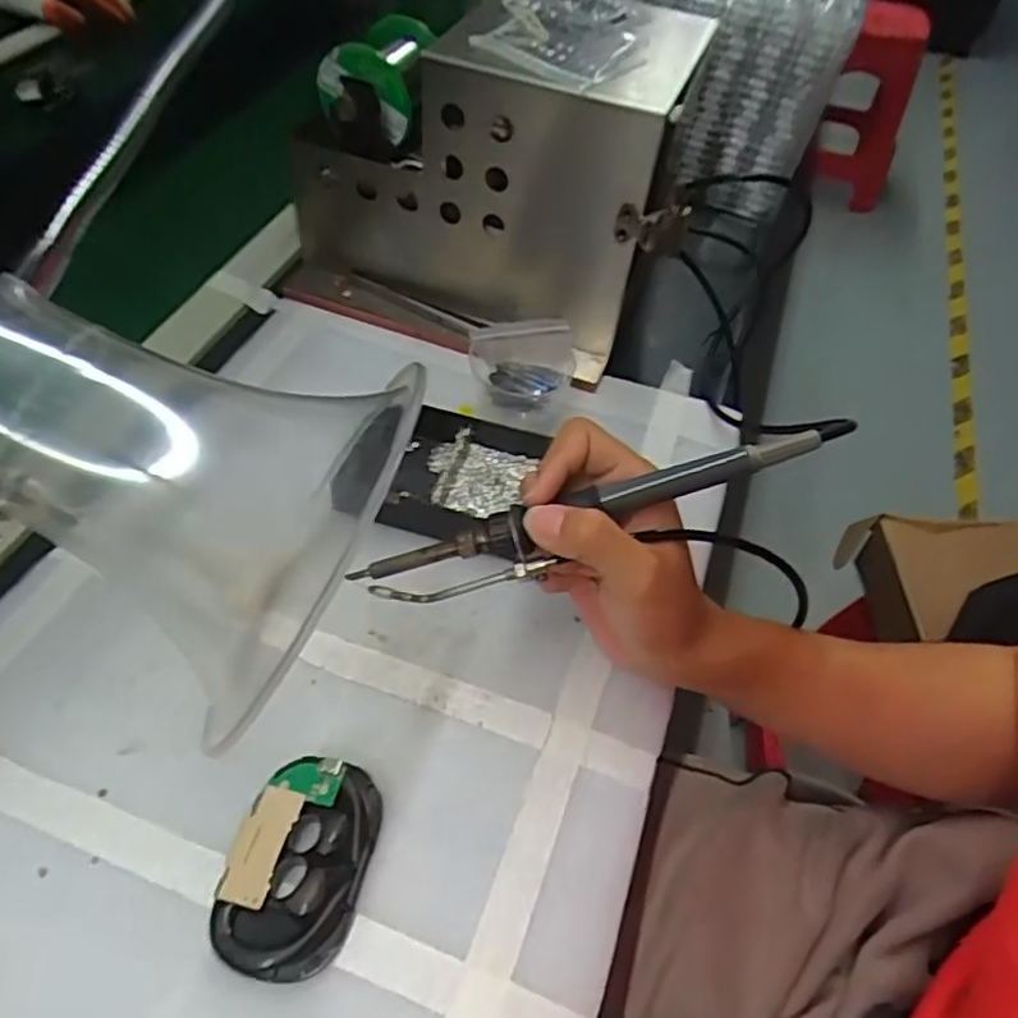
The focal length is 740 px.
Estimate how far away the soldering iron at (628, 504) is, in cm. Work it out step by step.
Edges: (371, 590), (856, 426)
True span across the line of sight ~ 22.2 cm
Span in pixels = sqrt((856 - 371)**2 + (590 - 426)**2) = 512 px
Depth = focal length * true span / span in pixels = 740 * 22.2 / 512 = 32.1 cm
